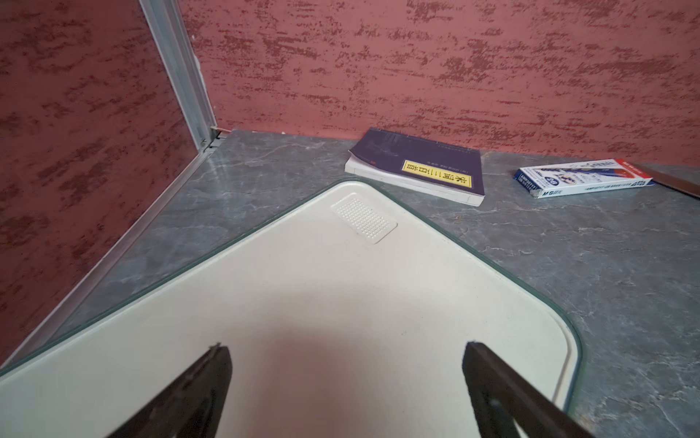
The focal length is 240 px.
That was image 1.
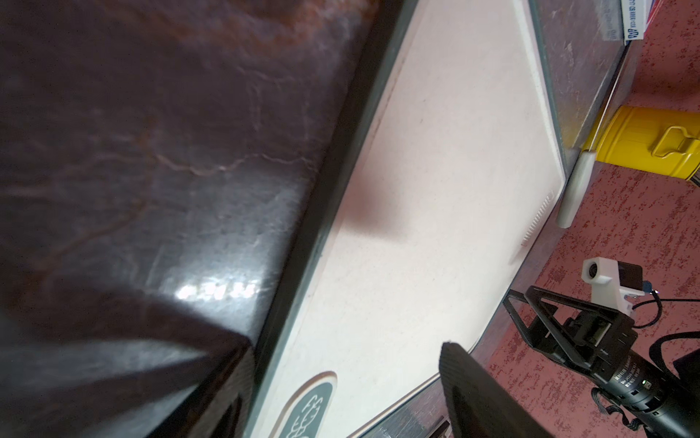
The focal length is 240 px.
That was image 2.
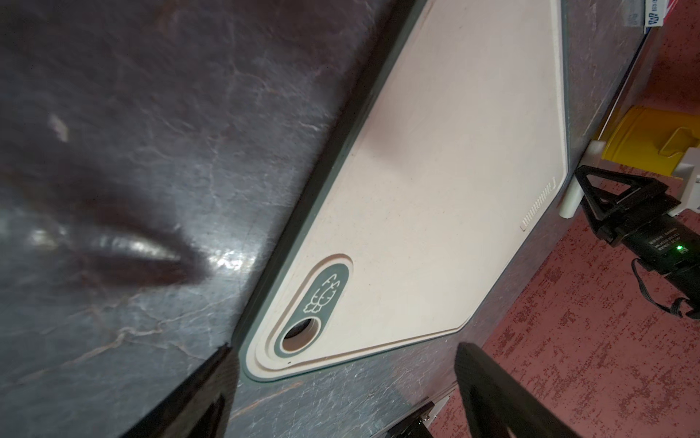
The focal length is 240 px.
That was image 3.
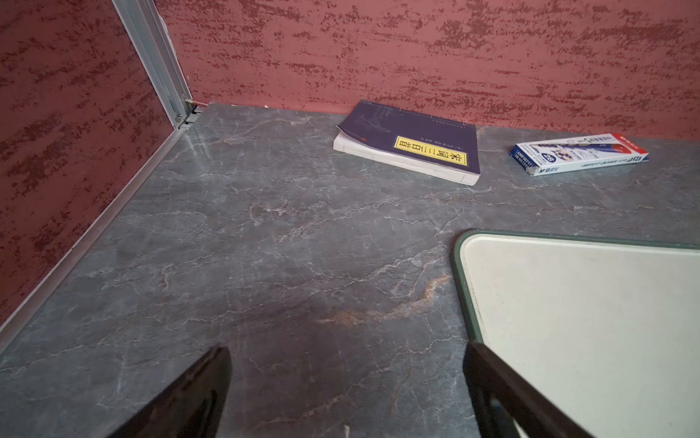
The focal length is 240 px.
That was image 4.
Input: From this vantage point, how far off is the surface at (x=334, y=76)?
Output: 38.2 centimeters
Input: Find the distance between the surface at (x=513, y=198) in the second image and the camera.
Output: 23.1 centimeters
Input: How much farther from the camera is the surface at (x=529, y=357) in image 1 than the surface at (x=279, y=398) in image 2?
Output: 7.7 centimeters
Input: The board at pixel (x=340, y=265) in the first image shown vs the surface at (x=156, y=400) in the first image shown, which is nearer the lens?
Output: The surface at (x=156, y=400) in the first image shown
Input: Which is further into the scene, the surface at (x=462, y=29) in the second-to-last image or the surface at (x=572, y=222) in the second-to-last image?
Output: The surface at (x=572, y=222) in the second-to-last image
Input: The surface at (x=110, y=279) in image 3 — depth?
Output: 8.4 centimeters
